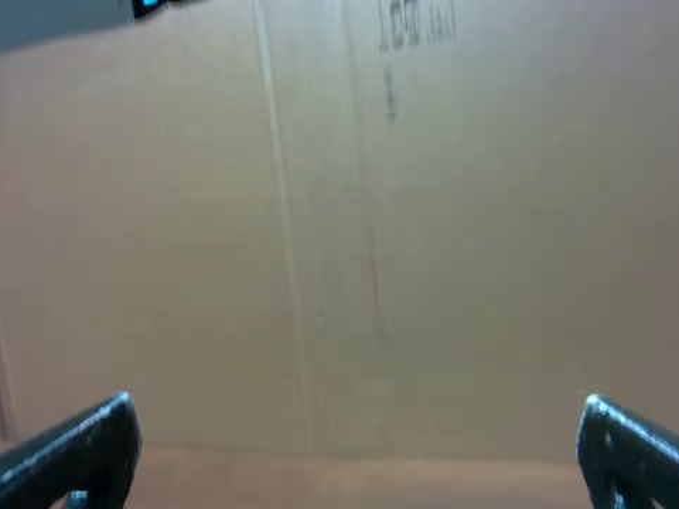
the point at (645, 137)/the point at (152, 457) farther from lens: point at (152, 457)
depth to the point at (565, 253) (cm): 61.8
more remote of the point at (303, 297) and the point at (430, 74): point at (303, 297)
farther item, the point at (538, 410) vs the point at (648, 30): point at (538, 410)
